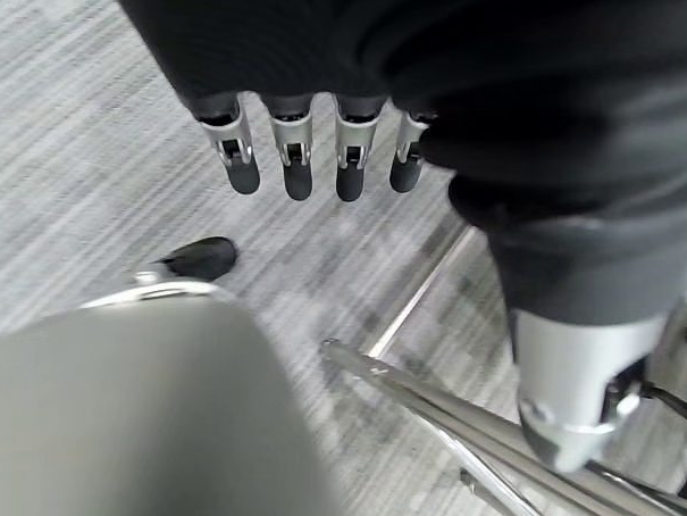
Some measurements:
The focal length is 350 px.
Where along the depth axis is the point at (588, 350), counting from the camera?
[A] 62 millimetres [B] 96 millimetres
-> A
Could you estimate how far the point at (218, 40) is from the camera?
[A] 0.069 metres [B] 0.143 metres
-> A
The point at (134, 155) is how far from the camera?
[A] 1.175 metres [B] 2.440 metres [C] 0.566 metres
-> C
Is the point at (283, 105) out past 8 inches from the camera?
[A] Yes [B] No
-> B
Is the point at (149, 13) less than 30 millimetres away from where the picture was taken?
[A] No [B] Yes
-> A
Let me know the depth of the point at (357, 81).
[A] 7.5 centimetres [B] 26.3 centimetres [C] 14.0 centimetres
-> A
